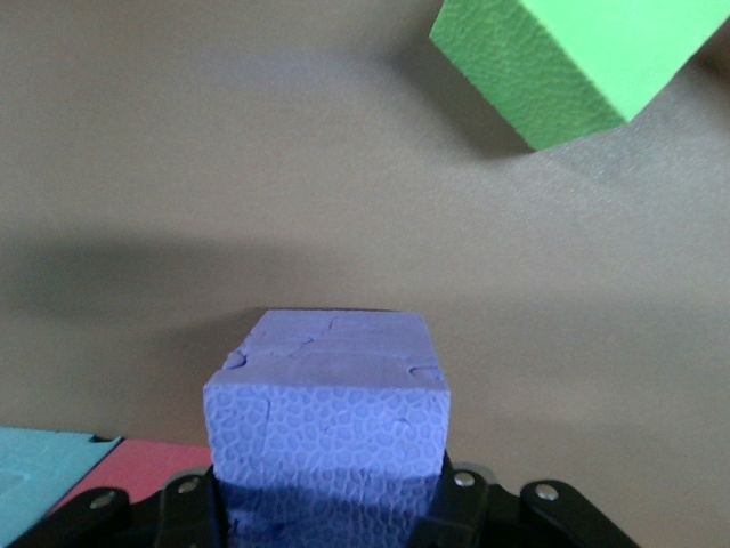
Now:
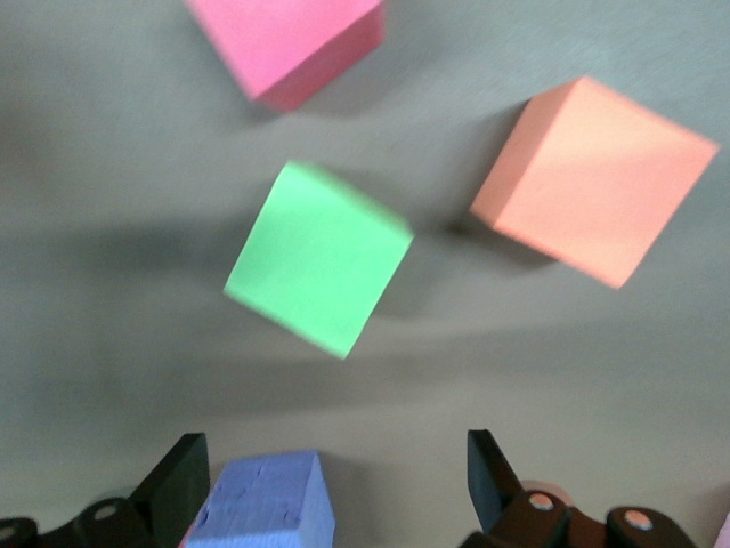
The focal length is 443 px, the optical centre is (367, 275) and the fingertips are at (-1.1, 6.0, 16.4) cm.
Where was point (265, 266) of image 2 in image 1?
out of view
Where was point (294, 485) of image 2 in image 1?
[410, 342]
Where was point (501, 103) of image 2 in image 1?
out of view
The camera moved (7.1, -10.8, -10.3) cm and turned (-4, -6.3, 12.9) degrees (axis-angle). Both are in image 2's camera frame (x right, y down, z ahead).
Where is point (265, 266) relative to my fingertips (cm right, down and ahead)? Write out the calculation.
In image 1: out of view, so can't triangulate
Estimated depth ~ 18.2 cm
Right of the camera = (x - centre x) * depth / focal length = (265 - 367) * 18.2 / 443 = -4.2 cm
Down from the camera = (y - centre y) * depth / focal length = (266 - 275) * 18.2 / 443 = -0.4 cm
From the fingertips = (right, down, depth) - fingertips = (-4.2, -0.4, 18.2) - (-1.1, 6.0, 16.4) = (-3.1, -6.4, 1.8) cm
If I closed now, would that point be between the fingertips? no
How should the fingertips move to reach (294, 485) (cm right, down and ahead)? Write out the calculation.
In image 1: (410, 342)
Lens distortion: small
With the camera's turn undone = (410, 342) rotated by (4, 6.3, -12.9) degrees = (470, 295)
Disparity in y = 295 - 485 = -190 px
Pixels from centre = 295 - 275 = 20 px
Depth = (focal length * move down - pixels from centre * move ahead) / disparity = (443 * (-10.8) - 20 * (-10.3)) / (-190) = (-4784.4 - (-206)) / (-190) = -4578.4 / (-190) = 24.1 cm
Right of the camera = (x - centre x) * depth / focal length = (294 - 367) * 24.1 / 443 = -4.0 cm
Down from the camera = (y - centre y) * depth / focal length = (485 - 275) * 24.1 / 443 = 11.4 cm
From the fingertips = (right, down, depth) - fingertips = (-4.0, 11.4, 24.1) - (-1.1, 6.0, 16.4) = (-2.9, 5.4, 7.7) cm
If I closed now, would that point be between the fingertips? no
